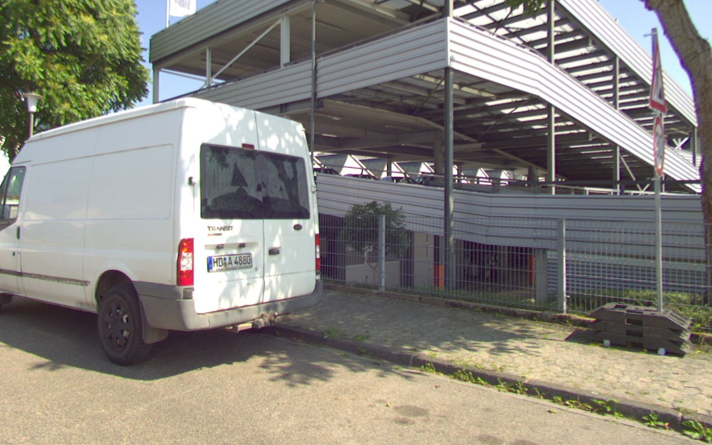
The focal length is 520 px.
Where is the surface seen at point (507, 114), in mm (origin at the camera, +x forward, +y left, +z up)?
(16659, -4707, 3306)

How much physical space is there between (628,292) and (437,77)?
6.44 metres

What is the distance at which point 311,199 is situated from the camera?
545 centimetres

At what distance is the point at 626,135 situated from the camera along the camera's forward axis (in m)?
19.2

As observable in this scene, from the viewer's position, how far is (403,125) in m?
20.0

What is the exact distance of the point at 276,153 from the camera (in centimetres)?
492

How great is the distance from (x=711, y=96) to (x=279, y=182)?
5.51 meters

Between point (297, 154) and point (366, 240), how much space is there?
3582 mm

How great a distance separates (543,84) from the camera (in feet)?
48.3

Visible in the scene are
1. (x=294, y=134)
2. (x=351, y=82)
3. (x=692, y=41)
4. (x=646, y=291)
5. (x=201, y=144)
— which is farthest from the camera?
(x=351, y=82)

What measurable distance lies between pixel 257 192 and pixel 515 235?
7.86 metres

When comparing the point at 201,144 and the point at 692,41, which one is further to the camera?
the point at 692,41

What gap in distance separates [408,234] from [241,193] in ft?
14.9

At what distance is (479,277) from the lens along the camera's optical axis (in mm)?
29482

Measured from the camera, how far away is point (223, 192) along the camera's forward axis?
4.34m

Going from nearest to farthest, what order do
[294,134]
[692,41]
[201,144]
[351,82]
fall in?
[201,144]
[294,134]
[692,41]
[351,82]

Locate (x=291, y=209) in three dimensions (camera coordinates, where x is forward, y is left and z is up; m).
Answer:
(5.05, 0.64, 0.12)

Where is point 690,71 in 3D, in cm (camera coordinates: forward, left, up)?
(687, -415, 185)

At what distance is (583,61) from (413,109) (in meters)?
7.59

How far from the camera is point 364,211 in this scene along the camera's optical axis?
28.6 feet

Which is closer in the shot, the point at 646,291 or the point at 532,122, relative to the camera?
the point at 646,291

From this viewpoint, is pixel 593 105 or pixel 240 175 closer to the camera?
pixel 240 175

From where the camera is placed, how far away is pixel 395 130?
851 inches
